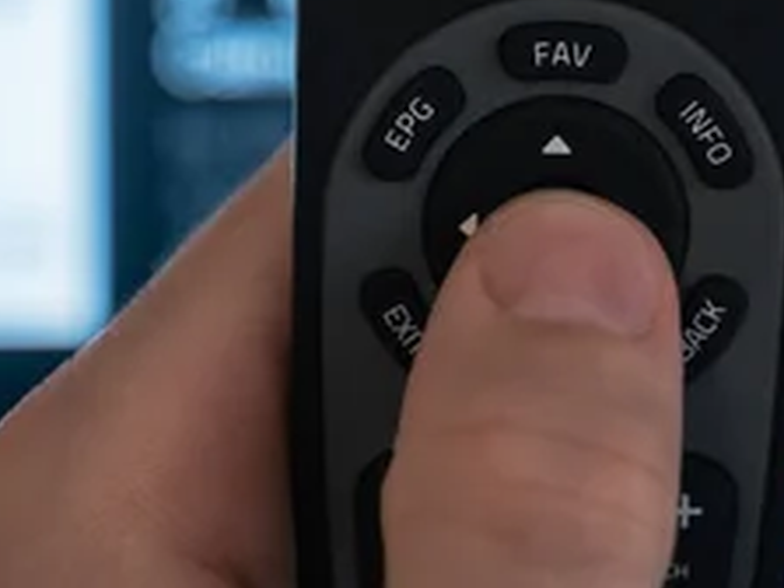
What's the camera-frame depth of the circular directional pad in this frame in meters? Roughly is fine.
Approx. 0.31 meters
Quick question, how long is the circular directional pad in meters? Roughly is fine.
Approx. 0.02 meters
